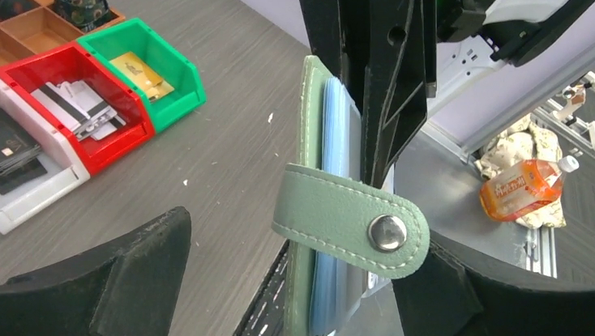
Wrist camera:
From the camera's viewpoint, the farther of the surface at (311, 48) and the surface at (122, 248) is the surface at (311, 48).
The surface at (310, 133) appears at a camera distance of one hundred eighteen millimetres.
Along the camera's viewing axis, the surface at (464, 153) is nine hundred twenty-one millimetres out.
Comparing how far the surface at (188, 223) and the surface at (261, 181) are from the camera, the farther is the surface at (261, 181).
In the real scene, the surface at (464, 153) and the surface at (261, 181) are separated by five hundred eighty-five millimetres, point to point.
